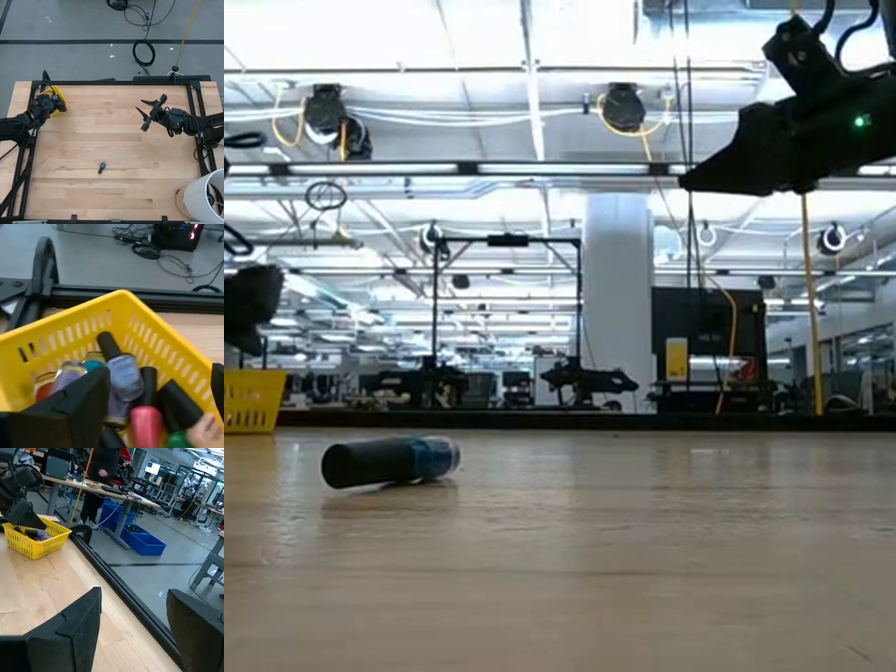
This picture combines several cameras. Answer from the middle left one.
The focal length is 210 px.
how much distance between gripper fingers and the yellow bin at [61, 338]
8.5 cm
